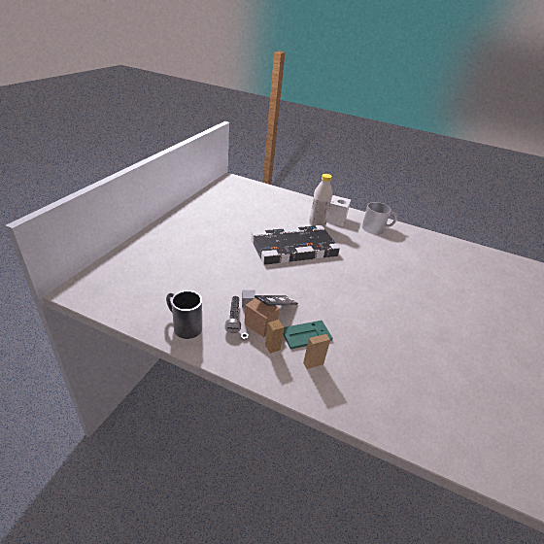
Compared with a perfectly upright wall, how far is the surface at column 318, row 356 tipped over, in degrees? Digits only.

0

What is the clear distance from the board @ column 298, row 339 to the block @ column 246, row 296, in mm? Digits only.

98

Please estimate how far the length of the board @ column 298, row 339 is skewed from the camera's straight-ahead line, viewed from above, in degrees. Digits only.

66

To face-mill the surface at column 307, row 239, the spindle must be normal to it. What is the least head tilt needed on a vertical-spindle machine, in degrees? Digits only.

0

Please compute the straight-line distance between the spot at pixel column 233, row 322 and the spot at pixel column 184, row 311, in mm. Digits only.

120

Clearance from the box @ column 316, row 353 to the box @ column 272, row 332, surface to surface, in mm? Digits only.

60

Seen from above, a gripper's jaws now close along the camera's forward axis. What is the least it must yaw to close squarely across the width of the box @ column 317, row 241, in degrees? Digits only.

18

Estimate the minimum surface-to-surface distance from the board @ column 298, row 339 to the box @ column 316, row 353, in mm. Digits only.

42

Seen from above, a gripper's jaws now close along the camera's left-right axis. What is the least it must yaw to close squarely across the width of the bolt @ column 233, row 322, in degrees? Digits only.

5

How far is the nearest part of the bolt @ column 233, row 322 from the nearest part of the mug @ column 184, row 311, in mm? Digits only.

52

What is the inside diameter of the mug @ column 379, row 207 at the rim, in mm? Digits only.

76

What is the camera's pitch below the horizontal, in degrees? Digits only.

38

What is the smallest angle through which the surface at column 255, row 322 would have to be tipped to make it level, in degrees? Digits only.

90

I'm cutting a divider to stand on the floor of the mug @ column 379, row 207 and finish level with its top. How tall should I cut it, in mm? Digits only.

79

